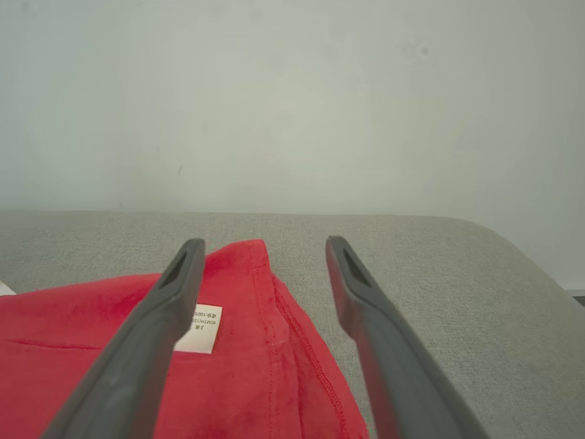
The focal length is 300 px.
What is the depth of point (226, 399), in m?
0.183
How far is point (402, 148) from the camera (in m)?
0.524
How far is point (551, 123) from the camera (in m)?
0.506
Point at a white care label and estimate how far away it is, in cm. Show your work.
Location: (197, 341)
Endpoints: (192, 352), (205, 304)
Size in the image = sqrt((205 - 192)^2 + (352 - 304)^2) = 50 px
True size: about 3.3 cm
Distance from the camera = focal length * true size / size in the image = 300 * 3.3 / 50 = 19.8 cm
